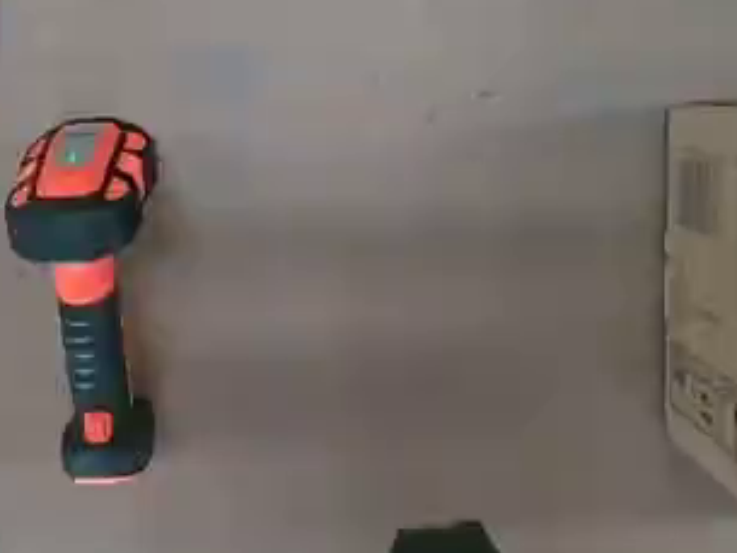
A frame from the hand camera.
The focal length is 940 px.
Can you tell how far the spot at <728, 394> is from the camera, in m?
0.497 m
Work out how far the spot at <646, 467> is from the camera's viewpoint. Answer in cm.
60.0 cm
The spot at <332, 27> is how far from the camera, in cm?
53.3 cm
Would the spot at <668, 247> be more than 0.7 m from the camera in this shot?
no
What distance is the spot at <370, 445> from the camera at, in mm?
582 mm
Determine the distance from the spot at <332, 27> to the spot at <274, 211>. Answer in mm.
111 mm
